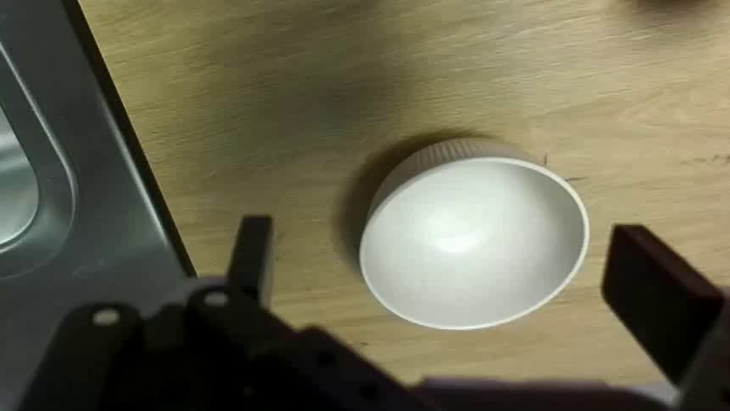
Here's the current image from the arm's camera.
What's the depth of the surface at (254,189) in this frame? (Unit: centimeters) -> 45.8
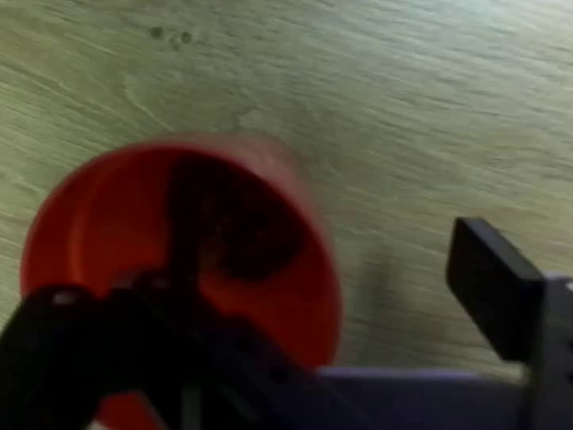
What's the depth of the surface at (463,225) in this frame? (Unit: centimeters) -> 16.1
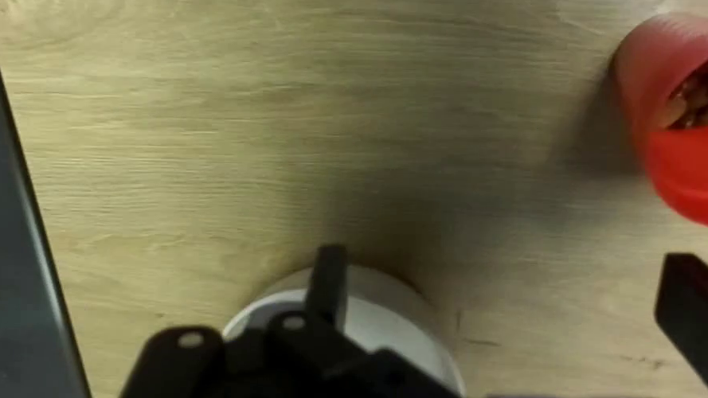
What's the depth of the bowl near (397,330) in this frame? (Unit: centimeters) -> 30.3
